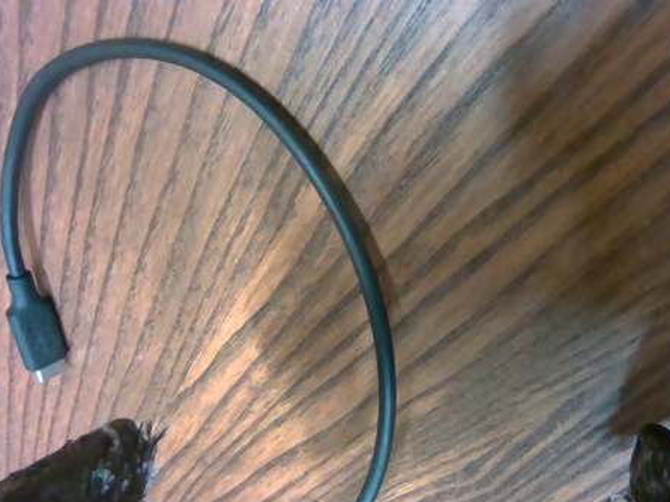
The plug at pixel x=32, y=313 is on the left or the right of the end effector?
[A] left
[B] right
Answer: [A]
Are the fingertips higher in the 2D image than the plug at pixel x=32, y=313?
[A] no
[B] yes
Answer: [A]
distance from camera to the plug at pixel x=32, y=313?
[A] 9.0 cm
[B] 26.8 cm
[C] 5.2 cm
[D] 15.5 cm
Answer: [D]
